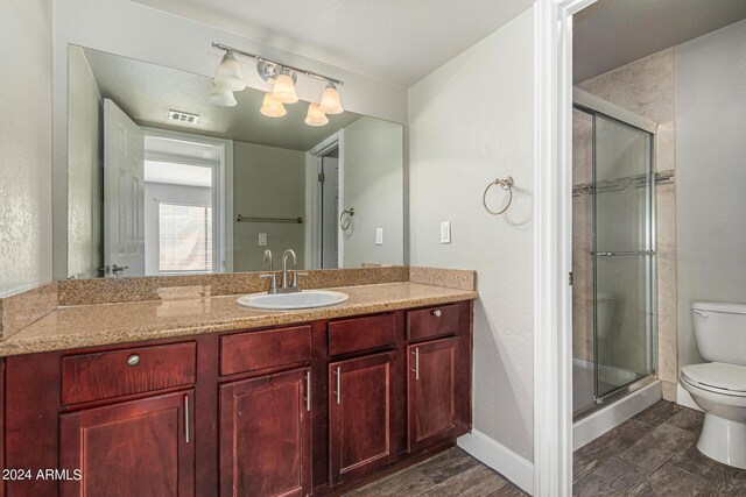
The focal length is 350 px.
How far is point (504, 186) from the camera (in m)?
1.652
